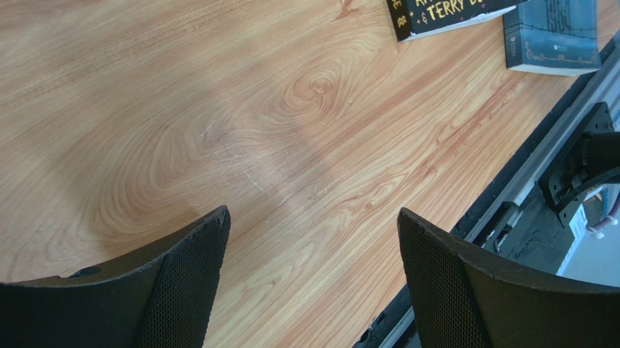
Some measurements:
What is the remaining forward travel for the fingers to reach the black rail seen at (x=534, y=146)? 17.9 centimeters
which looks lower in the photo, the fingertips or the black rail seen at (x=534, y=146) the fingertips
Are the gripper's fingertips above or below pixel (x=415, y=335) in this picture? above
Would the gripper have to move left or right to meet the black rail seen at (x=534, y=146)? right
